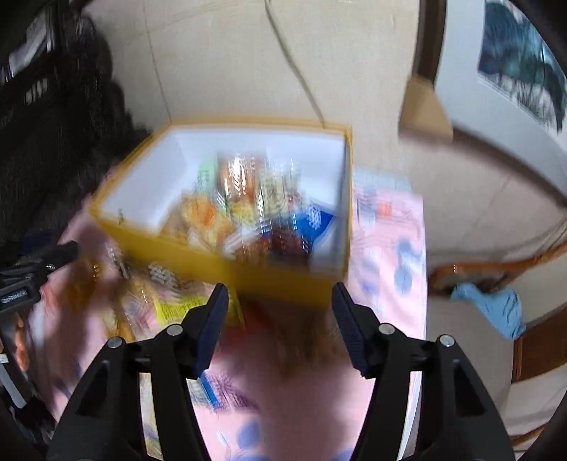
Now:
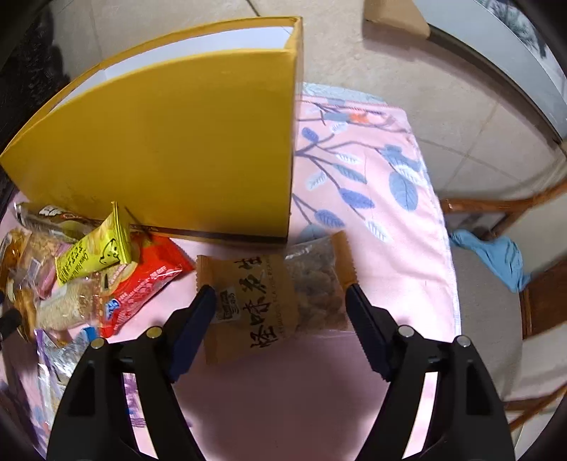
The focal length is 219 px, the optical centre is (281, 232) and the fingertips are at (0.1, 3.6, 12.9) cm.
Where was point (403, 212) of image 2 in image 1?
[399, 298]
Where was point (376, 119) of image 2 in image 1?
[397, 214]
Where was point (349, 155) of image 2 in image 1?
[371, 250]
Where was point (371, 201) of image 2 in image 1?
[378, 290]
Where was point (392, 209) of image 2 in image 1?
[392, 296]
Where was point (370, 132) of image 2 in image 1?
[390, 227]
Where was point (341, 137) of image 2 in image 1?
[368, 234]
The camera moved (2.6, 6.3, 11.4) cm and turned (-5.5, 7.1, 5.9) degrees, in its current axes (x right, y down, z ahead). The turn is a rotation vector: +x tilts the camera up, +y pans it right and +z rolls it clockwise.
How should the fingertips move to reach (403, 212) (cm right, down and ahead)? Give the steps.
Same point in image 1: (399, 298)
Lens distortion: too large to triangulate
Depth by eye ≈ 16.5 cm
Right of the camera ≈ 10.4 cm
Down from the camera ≈ -1.7 cm
From the fingertips = (right, down, depth) - fingertips = (10.4, -1.7, 16.5) - (0.1, 3.6, 12.9) = (10.3, -5.3, 3.6) cm
Would closing now pinch that exact spot? no
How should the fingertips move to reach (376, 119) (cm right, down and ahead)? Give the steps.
Same point in image 1: (397, 214)
Lens distortion: too large to triangulate
Depth by eye ≈ 24.0 cm
Right of the camera ≈ 12.5 cm
Down from the camera ≈ -14.8 cm
From the fingertips = (right, down, depth) - fingertips = (12.5, -14.8, 24.0) - (0.1, 3.6, 12.9) = (12.4, -18.4, 11.1) cm
Would closing now pinch that exact spot? no
